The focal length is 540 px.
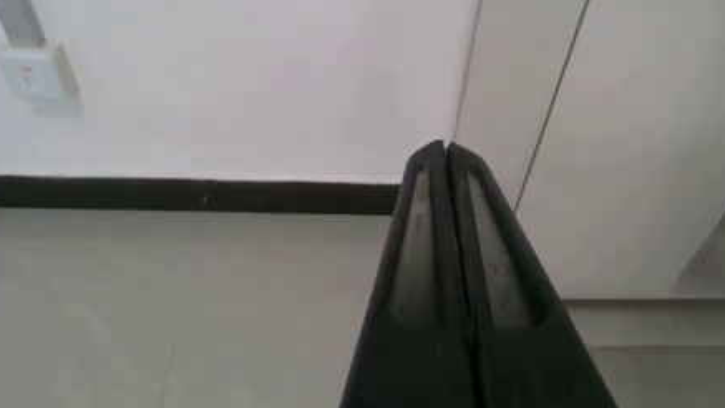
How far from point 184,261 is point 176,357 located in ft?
0.412

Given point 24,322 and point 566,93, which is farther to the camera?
point 24,322

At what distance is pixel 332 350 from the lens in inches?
25.40

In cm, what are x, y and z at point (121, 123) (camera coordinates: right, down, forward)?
(-28.0, -9.6, 65.5)

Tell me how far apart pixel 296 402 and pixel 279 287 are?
143mm

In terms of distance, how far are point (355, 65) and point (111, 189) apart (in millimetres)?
356

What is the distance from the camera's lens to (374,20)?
571mm

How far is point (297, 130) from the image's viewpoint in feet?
2.196

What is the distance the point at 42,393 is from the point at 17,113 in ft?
1.016

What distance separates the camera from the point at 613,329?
67.0cm

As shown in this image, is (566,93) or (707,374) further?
(707,374)

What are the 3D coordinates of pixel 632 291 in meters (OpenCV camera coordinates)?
(0.296, 0.095, 0.579)

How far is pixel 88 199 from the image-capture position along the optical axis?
724 millimetres

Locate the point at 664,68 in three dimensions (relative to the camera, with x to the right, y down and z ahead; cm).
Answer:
(21.1, -9.5, 36.2)

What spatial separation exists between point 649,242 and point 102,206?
0.655 metres

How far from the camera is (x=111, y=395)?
0.604 meters

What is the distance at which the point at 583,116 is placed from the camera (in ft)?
1.276

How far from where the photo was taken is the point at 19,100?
62.8cm

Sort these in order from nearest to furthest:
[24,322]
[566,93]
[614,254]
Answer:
[566,93] → [614,254] → [24,322]

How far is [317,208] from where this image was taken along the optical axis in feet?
2.464

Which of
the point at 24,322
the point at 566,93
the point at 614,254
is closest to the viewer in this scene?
the point at 566,93

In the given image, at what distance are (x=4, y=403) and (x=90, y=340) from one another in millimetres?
95

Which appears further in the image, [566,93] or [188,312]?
[188,312]
